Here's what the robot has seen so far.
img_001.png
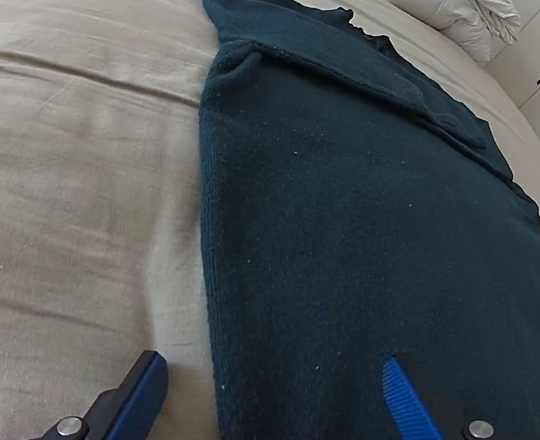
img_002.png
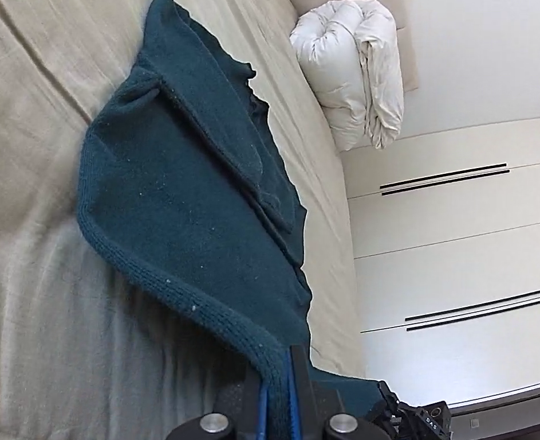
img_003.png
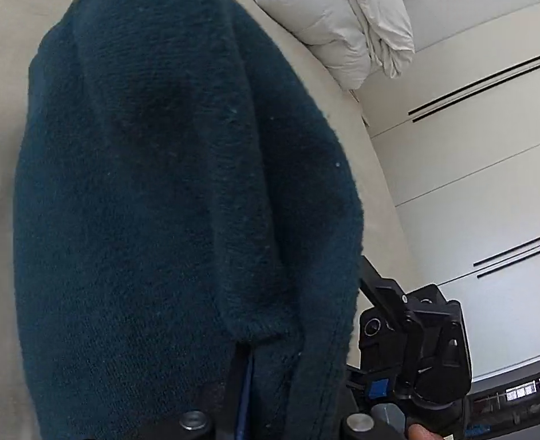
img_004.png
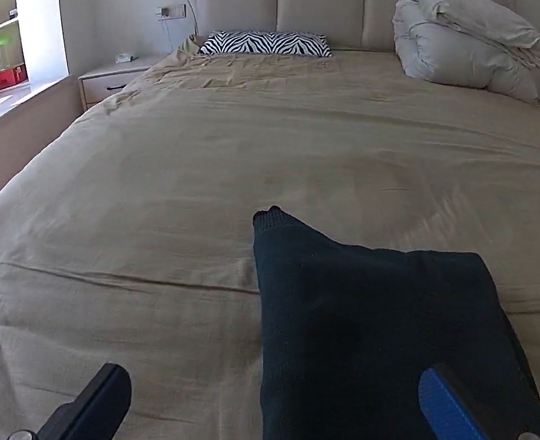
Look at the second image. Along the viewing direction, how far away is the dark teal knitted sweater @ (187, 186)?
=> 318 millimetres.
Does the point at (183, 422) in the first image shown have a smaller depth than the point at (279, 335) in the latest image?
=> Yes.
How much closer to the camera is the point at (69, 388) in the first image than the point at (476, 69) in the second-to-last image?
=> 1585 millimetres.
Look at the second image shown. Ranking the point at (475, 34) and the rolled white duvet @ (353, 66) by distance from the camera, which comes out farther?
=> The point at (475, 34).
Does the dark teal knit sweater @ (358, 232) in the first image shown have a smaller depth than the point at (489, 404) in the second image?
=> Yes.
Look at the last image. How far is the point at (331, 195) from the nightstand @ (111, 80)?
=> 1603 millimetres.
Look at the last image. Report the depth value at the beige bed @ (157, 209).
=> 433 millimetres.
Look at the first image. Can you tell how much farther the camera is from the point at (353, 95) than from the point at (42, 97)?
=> 152 millimetres.
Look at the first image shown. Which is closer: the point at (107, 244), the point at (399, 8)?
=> The point at (107, 244).
